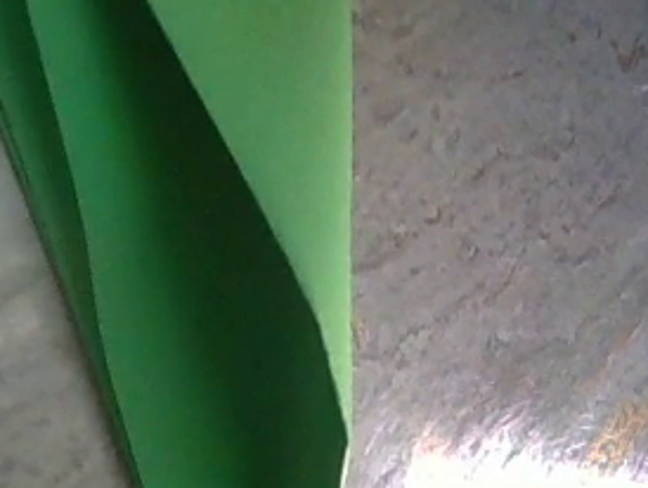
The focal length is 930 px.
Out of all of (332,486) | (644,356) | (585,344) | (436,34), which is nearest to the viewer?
(332,486)

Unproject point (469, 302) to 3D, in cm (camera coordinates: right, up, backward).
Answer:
(1.8, -0.7, -11.7)

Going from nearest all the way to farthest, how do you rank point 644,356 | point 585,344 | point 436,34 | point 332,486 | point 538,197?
point 332,486 < point 436,34 < point 538,197 < point 585,344 < point 644,356

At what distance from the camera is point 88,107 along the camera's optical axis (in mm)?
64

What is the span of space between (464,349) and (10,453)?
2.62 inches

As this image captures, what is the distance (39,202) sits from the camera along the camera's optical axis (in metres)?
0.06

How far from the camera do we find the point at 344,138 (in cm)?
8.3

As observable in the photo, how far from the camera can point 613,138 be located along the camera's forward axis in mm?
148

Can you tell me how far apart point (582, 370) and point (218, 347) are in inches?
3.58

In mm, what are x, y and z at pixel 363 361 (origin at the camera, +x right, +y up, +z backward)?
(4, -13, -99)

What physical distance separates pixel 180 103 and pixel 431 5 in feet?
0.14

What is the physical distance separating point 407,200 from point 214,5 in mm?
40

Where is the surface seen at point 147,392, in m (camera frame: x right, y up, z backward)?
(-0.014, -0.012, -0.072)

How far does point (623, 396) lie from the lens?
16.7 cm

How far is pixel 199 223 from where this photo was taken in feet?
0.24

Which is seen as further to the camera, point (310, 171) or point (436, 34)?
point (436, 34)

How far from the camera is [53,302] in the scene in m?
0.07

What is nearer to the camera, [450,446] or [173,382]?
[173,382]

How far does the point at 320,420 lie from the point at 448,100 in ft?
0.14

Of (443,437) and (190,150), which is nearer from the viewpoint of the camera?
(190,150)

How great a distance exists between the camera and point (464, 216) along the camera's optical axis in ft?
0.37

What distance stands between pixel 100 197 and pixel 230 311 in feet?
0.05

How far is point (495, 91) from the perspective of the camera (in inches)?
4.57
